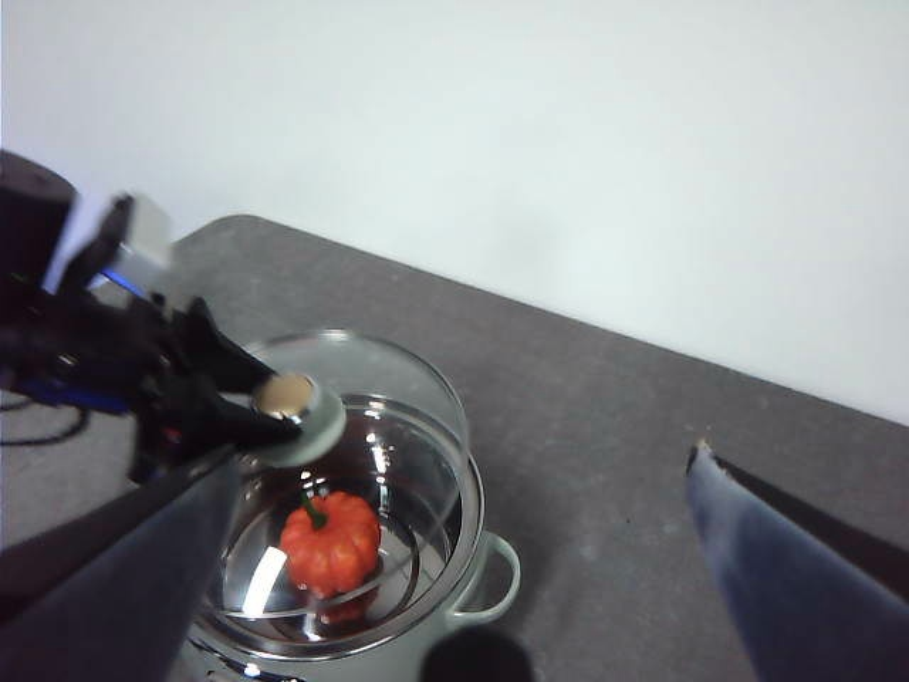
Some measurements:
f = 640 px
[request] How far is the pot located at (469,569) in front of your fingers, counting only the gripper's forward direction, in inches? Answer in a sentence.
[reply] The pot lies ahead of the gripper tips, along the gripper axis, by 9.9 in.
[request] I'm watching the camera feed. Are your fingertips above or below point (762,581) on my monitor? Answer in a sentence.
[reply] In the picture, the fingertips are above point (762,581).
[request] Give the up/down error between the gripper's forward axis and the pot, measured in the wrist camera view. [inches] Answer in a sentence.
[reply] Viewed through the wrist-mounted camera, the pot is displaced vertically from the gripper's boresight by 9.7 in down.
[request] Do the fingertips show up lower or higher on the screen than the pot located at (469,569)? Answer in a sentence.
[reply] The fingertips are higher in the picture.
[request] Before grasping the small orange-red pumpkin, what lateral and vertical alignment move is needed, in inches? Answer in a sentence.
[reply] To face the small orange-red pumpkin head-on, the hand should translate 4.1 in left and 10.0 in down.
